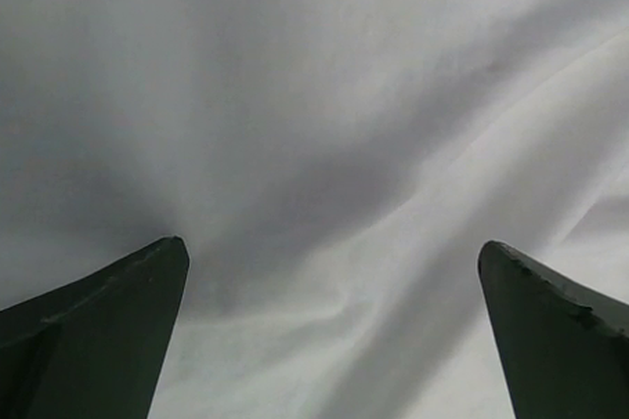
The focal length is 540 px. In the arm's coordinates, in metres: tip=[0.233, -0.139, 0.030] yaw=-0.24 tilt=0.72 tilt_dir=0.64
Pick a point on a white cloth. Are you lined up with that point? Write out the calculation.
White cloth: pixel (338, 67)
Where the gripper would land, going straight down: (292, 226)
Gap right in the picture ≈ 0.015 m
Gap up in the picture ≈ 0.048 m
Picture right, in the arm's axes = (cos(yaw), sin(yaw)) = (cos(-0.24), sin(-0.24)) = (0.971, -0.238)
Picture up, in the arm's axes = (-sin(yaw), cos(yaw)) = (0.238, 0.971)
Move = gap right * picture right + gap up * picture up = 0.015 * (0.971, -0.238) + 0.048 * (0.238, 0.971) = (0.026, 0.043) m
Goal = tip + move = (0.233, -0.139) + (0.026, 0.043) = (0.259, -0.096) m
Distance to move = sqrt(0.026^2 + 0.043^2) = 0.050 m
Lined up (within 0.02 m)? 0.050 >= 0.02, so no
